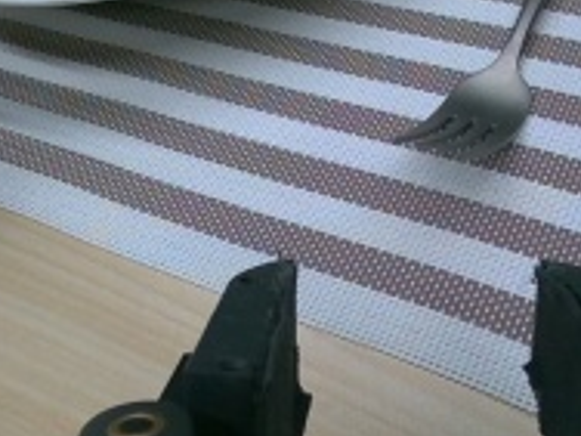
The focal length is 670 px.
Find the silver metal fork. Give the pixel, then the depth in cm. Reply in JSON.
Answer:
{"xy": [496, 81], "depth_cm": 19.3}

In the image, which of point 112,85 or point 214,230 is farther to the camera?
point 112,85

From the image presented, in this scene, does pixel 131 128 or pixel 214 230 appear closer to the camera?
pixel 214 230

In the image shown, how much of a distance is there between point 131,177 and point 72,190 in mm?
18

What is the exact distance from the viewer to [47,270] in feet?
0.63

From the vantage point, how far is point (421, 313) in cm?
15.8

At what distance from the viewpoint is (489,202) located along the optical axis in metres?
0.17

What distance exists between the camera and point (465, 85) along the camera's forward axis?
0.20m

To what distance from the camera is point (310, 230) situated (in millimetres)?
180

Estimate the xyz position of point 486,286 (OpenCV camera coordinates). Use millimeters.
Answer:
(48, 17, 158)

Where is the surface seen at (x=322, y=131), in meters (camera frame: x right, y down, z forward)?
(0.010, -0.025, 0.200)

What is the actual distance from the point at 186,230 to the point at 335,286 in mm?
47

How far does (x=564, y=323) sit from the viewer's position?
8.8 cm

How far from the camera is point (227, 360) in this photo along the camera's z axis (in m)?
0.07

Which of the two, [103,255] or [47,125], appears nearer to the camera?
[103,255]

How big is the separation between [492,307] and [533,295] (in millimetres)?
10

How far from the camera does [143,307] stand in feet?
0.58

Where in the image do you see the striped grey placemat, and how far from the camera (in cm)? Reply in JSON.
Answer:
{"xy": [322, 190], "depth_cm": 18.7}

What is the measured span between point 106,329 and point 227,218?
43 mm
